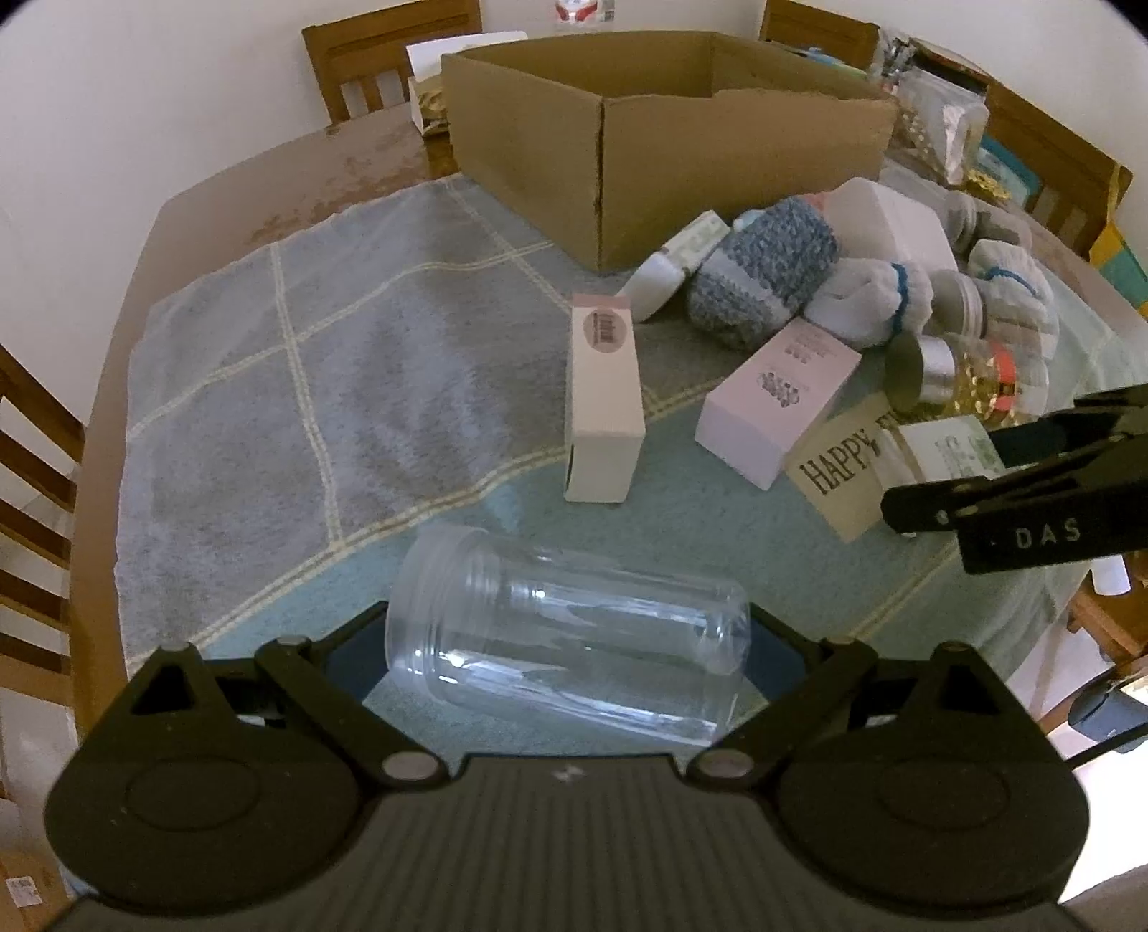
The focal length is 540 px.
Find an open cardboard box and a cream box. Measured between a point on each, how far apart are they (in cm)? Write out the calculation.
Open cardboard box: pixel (646, 136), depth ≈ 22.2 cm
Cream box: pixel (603, 395), depth ≈ 18.1 cm
Offset in the image plane ≈ 14.3 cm
Depth offset = 22.2 − 18.1 = 4.1 cm
Distance = √(offset in the image plane² + depth offset²) = √(14.3² + 4.1²) = 14.9 cm
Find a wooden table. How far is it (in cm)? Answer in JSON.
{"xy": [301, 171], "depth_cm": 43.9}
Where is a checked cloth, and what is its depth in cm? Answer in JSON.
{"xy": [323, 373], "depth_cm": 24.6}
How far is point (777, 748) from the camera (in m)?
0.061
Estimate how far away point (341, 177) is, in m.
0.412
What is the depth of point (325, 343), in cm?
26.1
